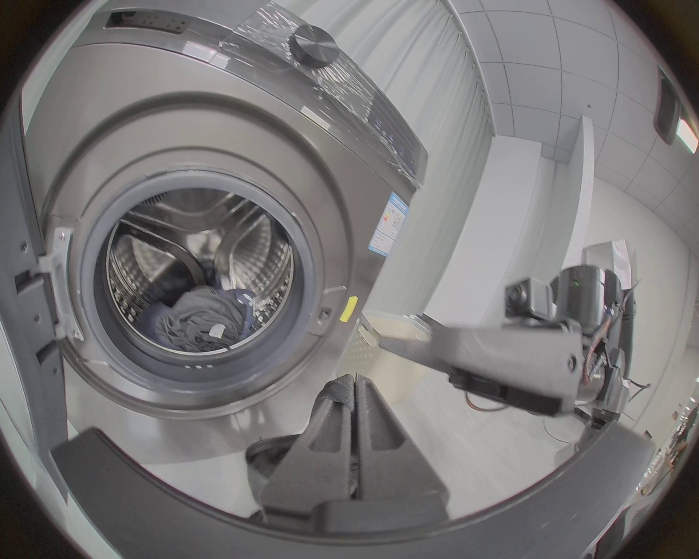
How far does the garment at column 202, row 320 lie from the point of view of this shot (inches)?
12.3in
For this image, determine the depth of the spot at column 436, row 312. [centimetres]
222.0cm
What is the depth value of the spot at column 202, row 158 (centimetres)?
13.7cm
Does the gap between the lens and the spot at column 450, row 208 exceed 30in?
yes
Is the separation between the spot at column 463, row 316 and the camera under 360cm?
yes
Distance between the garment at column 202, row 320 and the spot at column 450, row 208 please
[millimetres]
2049mm
